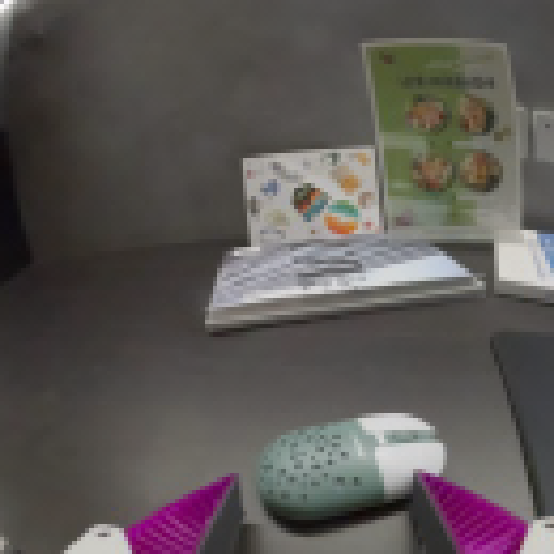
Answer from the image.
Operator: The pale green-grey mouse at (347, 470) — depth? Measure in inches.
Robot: Approximately 6.3 inches.
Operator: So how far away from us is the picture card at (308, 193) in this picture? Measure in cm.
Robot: Approximately 58.0 centimetres.
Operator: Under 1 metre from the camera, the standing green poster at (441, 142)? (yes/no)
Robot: Yes.
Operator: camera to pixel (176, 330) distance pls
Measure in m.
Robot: Approximately 0.392 metres.
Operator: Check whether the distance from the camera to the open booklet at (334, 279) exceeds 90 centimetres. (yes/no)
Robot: No.
